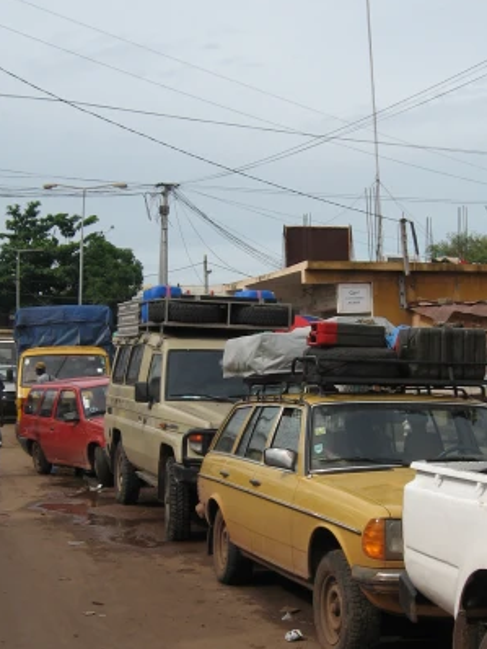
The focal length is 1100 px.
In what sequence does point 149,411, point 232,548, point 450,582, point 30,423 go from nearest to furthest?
point 450,582 < point 232,548 < point 149,411 < point 30,423

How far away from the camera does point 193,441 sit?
36.0ft

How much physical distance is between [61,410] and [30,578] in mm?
8015

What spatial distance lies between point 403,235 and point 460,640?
18.3 m

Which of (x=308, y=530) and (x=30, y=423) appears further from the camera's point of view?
(x=30, y=423)

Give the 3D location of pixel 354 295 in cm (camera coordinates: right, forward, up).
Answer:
(228, 2252, 58)

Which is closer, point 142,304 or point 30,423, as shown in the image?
point 142,304

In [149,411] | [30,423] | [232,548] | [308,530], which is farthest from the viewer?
[30,423]

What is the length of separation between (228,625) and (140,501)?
6956 mm

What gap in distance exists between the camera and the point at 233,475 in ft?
28.6

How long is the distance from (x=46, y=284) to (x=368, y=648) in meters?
56.7

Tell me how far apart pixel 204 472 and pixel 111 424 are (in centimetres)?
530

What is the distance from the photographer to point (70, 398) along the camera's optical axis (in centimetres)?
1741

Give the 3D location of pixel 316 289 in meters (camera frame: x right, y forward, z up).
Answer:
(1.60, 23.87, 0.76)

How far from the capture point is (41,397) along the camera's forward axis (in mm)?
18600

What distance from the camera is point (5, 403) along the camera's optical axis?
29.6 meters

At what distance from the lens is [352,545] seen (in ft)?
21.2

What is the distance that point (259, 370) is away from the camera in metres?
9.41

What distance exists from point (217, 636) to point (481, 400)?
2.60m

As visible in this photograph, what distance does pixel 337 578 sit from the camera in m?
6.67

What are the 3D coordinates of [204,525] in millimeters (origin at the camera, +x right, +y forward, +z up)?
(-436, 12175, -2245)

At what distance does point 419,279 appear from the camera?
23280 mm
